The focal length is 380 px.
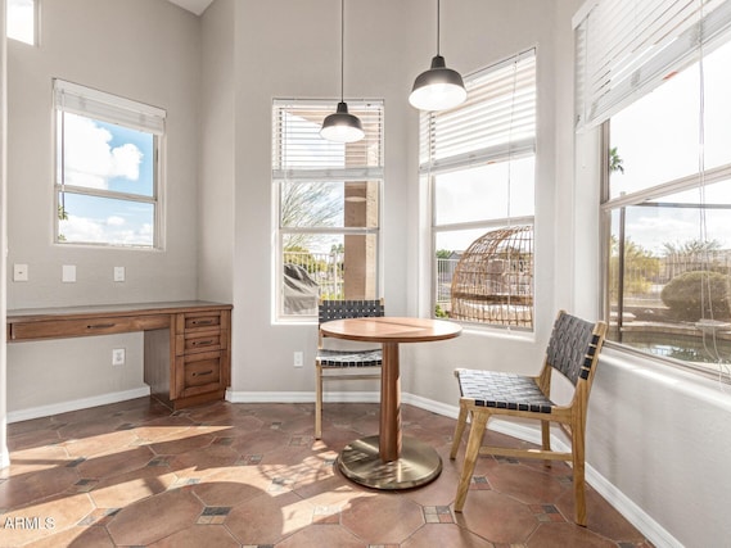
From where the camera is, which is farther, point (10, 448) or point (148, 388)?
point (148, 388)

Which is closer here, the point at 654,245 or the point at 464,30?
the point at 654,245

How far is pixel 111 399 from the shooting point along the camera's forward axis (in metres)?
3.25

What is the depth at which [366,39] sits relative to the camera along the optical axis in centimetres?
324

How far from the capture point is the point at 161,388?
126 inches

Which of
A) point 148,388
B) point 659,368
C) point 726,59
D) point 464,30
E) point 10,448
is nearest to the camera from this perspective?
point 726,59

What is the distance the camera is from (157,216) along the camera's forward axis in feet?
11.7

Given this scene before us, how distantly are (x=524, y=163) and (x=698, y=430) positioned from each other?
1.82 metres

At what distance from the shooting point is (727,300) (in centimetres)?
146

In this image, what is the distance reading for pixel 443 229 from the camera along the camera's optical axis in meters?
3.07

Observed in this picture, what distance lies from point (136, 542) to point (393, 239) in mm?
2464

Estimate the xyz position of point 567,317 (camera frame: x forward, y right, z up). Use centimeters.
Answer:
(207, 110, -24)

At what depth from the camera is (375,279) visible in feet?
11.0

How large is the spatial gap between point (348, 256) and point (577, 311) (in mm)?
1847

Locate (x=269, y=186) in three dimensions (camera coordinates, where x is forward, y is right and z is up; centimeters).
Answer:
(329, -82, 74)

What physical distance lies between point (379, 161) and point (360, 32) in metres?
1.08

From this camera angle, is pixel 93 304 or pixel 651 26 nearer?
pixel 651 26

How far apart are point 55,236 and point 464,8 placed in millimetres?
3548

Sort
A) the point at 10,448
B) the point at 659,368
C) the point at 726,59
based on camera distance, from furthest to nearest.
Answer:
the point at 10,448, the point at 659,368, the point at 726,59

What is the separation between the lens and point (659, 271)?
1.78 meters

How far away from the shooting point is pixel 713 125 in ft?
4.87

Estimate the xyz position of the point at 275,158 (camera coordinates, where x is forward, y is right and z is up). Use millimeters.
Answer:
(3333, -773, 997)

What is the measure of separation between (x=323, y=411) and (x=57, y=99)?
315 cm
